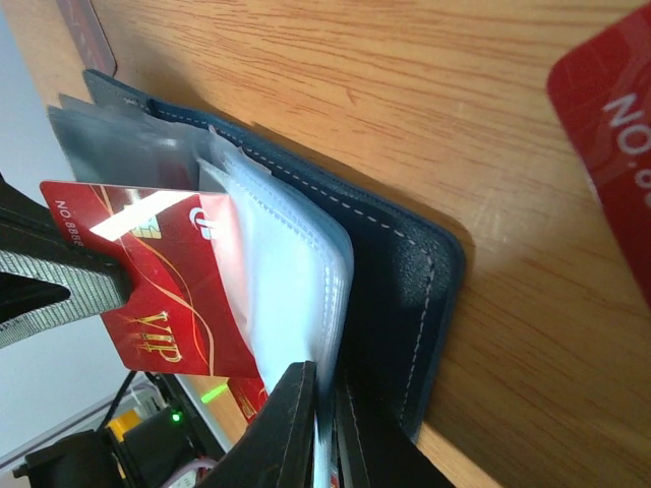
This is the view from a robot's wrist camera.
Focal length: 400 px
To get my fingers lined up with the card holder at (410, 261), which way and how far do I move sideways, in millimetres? right: 14 mm
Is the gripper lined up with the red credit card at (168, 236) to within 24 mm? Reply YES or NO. NO
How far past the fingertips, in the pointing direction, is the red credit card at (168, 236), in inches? ~1.2 in
